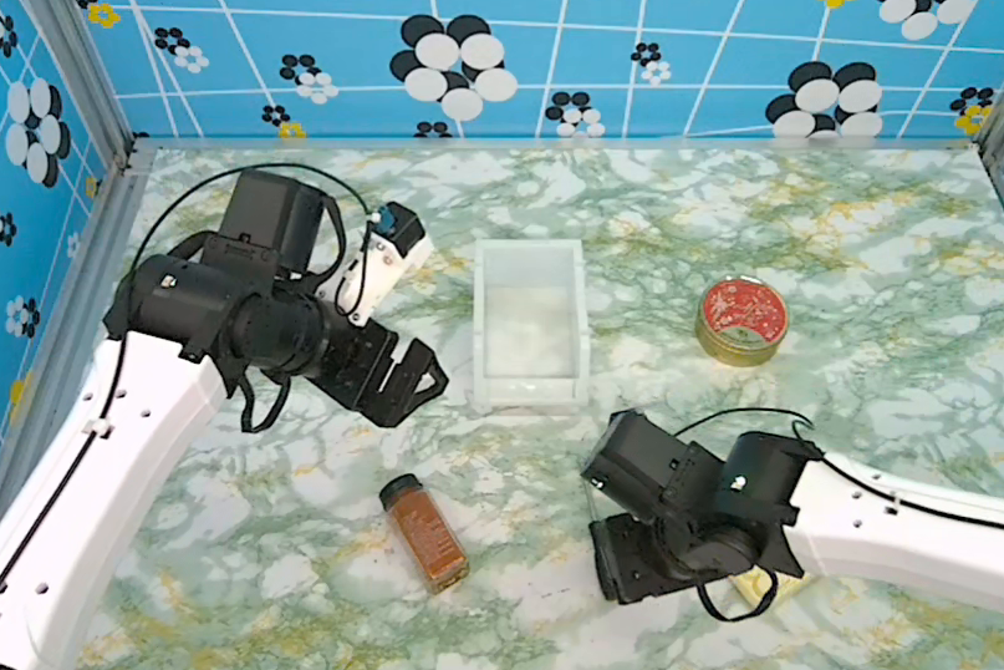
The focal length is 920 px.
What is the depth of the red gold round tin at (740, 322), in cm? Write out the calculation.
Actual size ≈ 9.9 cm
Endpoints: (706, 288), (773, 355)
Size in the image = √((773 − 706)² + (355 − 288)²) = 95 px
Depth = focal length × actual size / size in the image = 920 × 9.9 / 95 = 95.9 cm
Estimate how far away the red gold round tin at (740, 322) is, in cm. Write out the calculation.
Actual size ≈ 10.9 cm
Endpoints: (706, 356), (773, 289)
Size in the image = √((773 − 706)² + (356 − 289)²) = 95 px
Depth = focal length × actual size / size in the image = 920 × 10.9 / 95 = 105.6 cm
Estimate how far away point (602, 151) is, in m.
1.219
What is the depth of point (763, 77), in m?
1.195
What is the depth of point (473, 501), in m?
0.916
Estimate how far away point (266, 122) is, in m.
1.246
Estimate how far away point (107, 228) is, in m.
1.175
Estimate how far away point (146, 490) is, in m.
0.480
